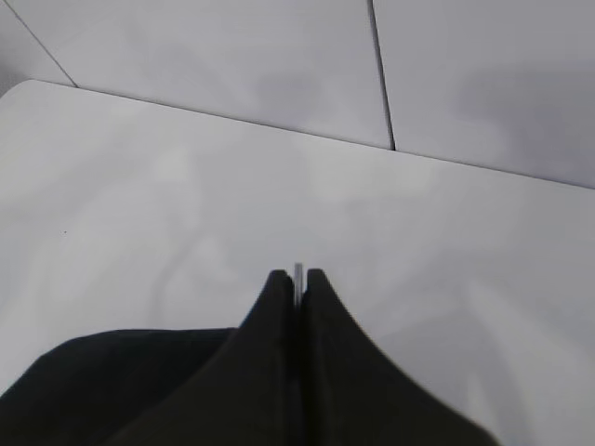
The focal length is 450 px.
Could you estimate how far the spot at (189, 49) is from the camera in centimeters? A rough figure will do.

39 cm

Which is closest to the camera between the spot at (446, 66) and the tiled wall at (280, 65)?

The spot at (446, 66)

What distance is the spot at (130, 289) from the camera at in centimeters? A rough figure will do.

36 cm

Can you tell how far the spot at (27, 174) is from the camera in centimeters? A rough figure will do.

50 cm

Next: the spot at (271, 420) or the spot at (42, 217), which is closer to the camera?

The spot at (271, 420)

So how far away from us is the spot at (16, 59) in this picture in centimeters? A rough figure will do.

60 cm

